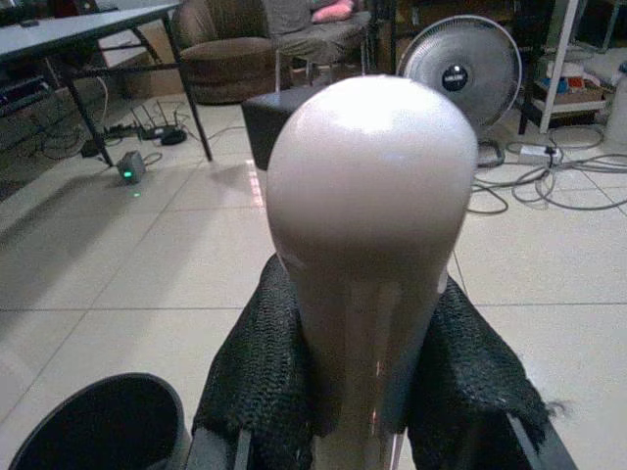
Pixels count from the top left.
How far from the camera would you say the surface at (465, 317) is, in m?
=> 0.065 m
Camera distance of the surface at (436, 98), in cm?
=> 6.4 cm
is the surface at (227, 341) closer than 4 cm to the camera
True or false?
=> false
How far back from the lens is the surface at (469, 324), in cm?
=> 6.4 cm
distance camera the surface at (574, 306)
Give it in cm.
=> 92.0 cm
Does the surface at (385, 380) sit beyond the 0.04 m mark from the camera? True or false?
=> true
